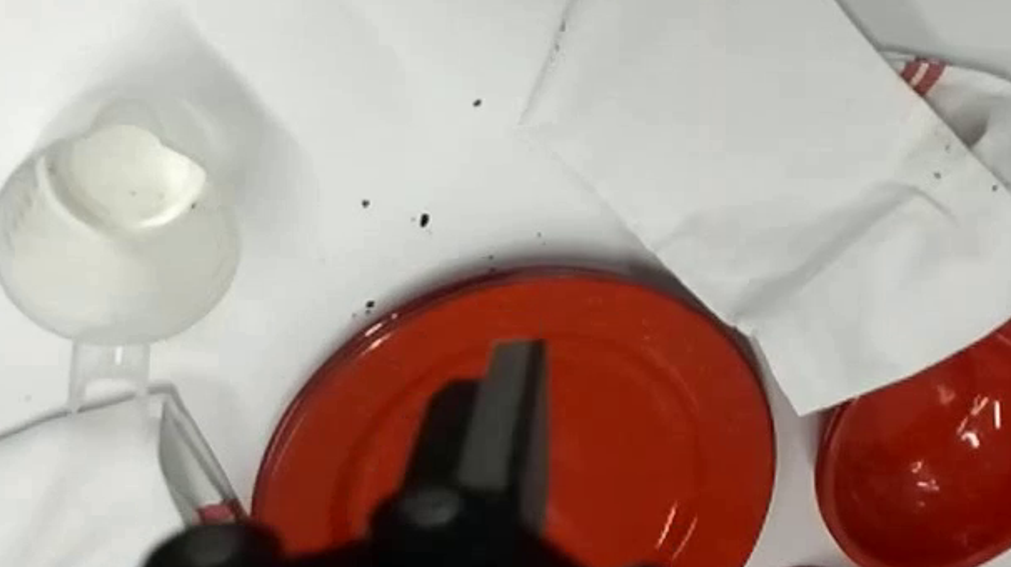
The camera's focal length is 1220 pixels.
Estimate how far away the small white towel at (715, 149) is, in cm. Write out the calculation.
Real size ≈ 13.4 cm
Edges: (625, 221), (862, 34)
Size in pixels = sqrt((862 - 625)^2 + (221 - 34)^2) = 302 px
Depth = focal length * real size / size in pixels = 1220 * 13.4 / 302 = 54.1 cm
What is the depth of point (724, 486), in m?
0.61
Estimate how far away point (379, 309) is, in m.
0.55
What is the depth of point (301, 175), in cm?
51.7
